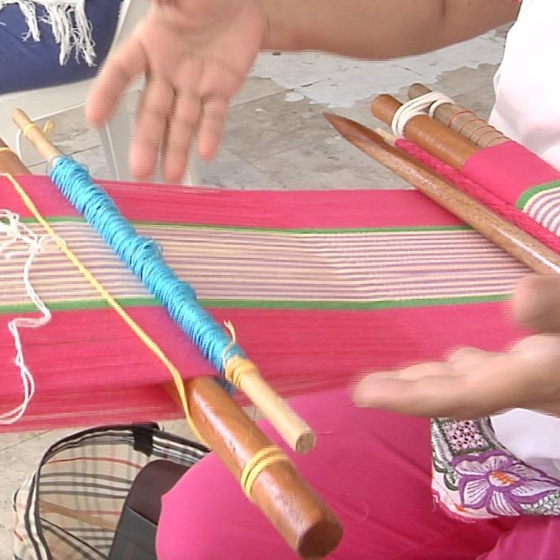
Q: distance camera the yellow string at [109, 302]
A rough figure will do. Don't use digits.
A: Ninety-three centimetres
